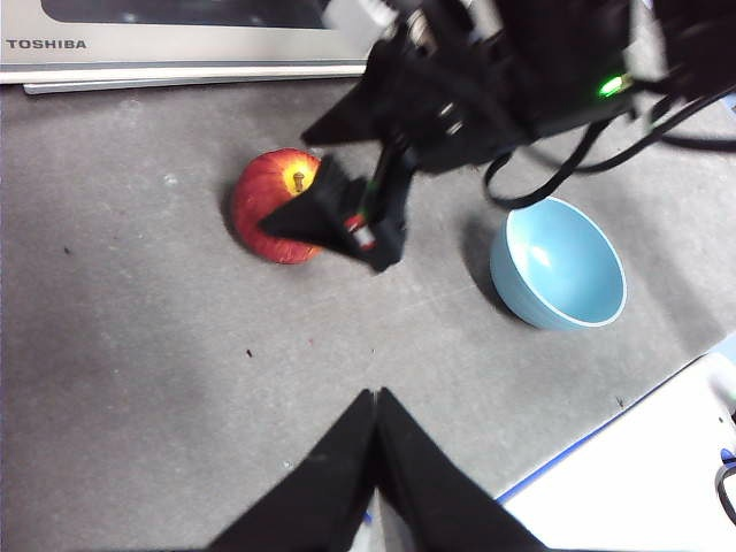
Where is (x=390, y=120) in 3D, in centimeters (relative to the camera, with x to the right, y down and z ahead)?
(0.7, -8.3, 27.6)

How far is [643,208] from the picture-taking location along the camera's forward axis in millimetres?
626

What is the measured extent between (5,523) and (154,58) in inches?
11.56

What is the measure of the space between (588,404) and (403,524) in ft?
1.35

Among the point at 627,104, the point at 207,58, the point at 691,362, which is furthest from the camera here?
the point at 691,362

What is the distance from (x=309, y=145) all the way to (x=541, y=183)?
12.49 inches

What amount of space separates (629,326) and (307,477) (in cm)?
50.2

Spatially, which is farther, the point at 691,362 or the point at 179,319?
the point at 691,362

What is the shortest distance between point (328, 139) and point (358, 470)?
0.835 feet

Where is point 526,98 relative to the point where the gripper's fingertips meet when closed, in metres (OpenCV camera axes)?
(0.068, -0.112, 0.119)

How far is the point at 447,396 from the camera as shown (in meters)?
0.39

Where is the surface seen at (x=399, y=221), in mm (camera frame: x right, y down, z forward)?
(13, -32, 303)

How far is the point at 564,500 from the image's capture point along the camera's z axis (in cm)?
38.9

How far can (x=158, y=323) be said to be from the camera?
32.2 cm

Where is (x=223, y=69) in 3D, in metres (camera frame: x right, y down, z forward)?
(-0.117, -0.158, 0.400)

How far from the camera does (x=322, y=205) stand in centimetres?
29.2

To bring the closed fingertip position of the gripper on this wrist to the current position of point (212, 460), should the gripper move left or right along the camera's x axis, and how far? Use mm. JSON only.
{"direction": "left", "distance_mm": 95}

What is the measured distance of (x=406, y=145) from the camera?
27.9cm

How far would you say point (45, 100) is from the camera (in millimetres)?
360

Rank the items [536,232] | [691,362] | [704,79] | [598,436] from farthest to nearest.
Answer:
[691,362], [536,232], [598,436], [704,79]

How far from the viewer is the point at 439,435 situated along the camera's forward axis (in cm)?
36.8

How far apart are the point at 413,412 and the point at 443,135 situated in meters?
0.20

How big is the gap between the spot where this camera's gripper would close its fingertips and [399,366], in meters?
0.26

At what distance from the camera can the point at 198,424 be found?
305 mm

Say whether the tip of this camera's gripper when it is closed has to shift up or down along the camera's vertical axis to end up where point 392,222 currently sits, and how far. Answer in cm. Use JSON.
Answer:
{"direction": "up", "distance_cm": 6.1}

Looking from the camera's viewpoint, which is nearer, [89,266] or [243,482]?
[243,482]

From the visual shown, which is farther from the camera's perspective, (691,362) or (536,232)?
(691,362)
